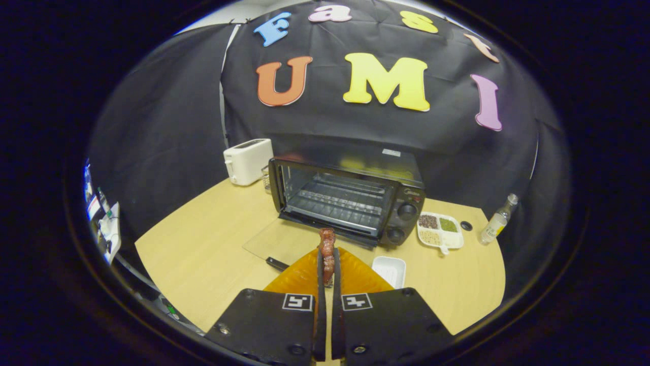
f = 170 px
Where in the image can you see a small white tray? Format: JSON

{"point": [390, 269]}

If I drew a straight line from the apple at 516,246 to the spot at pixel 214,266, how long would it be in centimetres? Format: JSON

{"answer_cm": null}

